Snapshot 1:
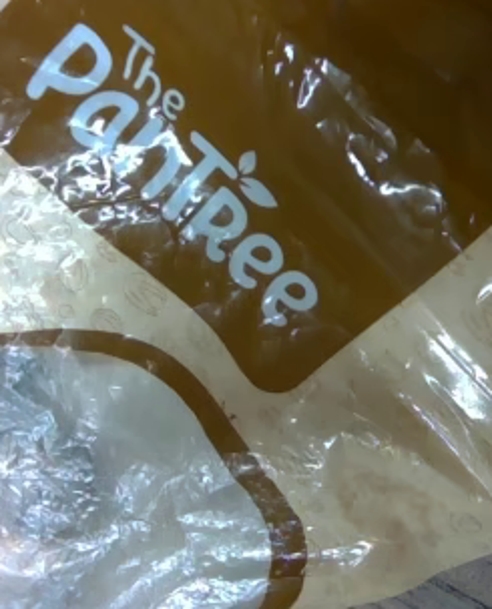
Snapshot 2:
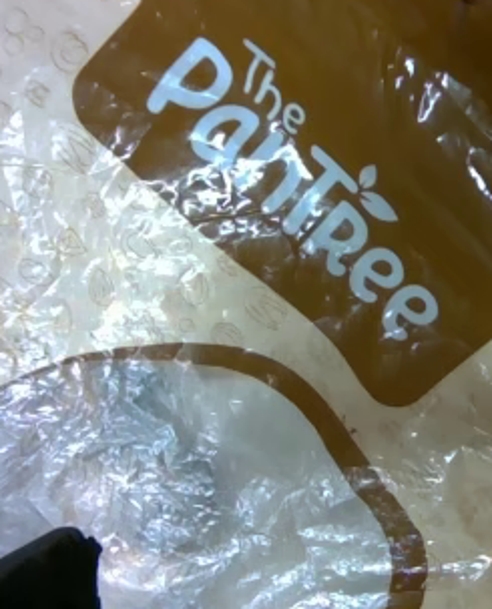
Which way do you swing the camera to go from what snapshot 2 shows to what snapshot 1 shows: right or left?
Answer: Right.
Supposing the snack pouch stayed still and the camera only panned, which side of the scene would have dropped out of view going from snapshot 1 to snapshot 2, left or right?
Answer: Right.
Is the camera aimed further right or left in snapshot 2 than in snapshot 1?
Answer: Left.
